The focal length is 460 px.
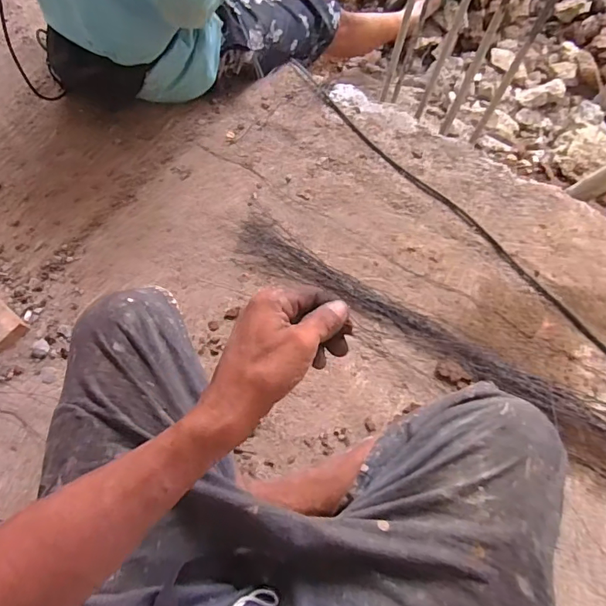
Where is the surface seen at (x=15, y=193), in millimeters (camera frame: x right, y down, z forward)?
(-521, -199, 750)

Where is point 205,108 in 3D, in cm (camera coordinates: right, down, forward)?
(-19.6, -39.1, 86.0)

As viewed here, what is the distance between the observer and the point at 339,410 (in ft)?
2.232

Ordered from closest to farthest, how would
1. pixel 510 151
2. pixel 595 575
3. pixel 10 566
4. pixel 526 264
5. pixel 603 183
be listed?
pixel 10 566 → pixel 595 575 → pixel 526 264 → pixel 603 183 → pixel 510 151

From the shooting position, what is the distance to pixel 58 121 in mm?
808

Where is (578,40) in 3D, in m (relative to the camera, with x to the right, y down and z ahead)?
(0.721, -0.704, 1.262)

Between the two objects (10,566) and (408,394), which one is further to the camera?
(408,394)

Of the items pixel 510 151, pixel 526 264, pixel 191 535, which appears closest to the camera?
pixel 191 535

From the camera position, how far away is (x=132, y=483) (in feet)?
0.947

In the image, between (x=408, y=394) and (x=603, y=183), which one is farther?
(x=603, y=183)

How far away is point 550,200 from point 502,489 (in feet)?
1.836

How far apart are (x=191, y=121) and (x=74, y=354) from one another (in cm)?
56.4

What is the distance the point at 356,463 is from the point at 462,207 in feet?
1.599

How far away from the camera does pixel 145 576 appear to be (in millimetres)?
431

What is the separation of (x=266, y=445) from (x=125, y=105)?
2.206 feet

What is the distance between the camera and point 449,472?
1.584 feet

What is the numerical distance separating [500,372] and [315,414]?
0.266 meters

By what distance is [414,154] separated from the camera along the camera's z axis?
2.785 ft

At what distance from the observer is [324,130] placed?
852mm

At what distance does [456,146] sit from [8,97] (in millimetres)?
884

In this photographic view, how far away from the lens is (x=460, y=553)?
1.484 ft

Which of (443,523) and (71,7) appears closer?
(443,523)

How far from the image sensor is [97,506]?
28.1 centimetres
